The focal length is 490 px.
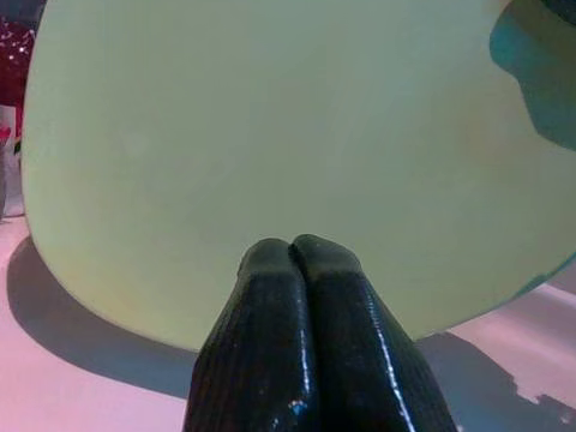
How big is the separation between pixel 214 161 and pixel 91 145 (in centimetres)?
5.9

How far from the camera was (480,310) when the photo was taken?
0.17 metres

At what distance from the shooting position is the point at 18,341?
24.2 cm

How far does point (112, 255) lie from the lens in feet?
0.70

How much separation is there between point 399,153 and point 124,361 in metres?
0.17

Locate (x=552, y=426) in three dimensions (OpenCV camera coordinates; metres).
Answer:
(0.134, 0.107, 0.255)

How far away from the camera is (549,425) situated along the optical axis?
10.04 inches

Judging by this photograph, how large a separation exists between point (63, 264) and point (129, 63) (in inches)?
3.84

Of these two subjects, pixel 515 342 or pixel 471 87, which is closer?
pixel 471 87

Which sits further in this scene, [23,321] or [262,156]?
[23,321]

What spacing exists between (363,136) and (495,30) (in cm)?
6.5

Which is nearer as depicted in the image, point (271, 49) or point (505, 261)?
point (505, 261)

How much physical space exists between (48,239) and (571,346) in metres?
0.33

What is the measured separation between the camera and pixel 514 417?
0.26 m

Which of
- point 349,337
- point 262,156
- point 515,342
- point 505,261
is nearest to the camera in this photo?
point 349,337

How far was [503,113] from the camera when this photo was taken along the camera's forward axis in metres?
0.19

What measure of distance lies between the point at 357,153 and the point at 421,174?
0.090 ft

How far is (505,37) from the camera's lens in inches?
7.52

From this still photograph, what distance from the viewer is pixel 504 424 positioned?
250mm

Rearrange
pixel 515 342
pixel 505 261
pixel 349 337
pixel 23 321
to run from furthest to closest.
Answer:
pixel 515 342 → pixel 23 321 → pixel 505 261 → pixel 349 337

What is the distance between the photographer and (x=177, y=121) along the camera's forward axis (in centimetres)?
22.0

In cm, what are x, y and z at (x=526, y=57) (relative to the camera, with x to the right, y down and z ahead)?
(8.9, -6.0, 18.6)

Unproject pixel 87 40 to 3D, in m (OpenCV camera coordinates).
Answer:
(-0.095, -0.083, 0.222)
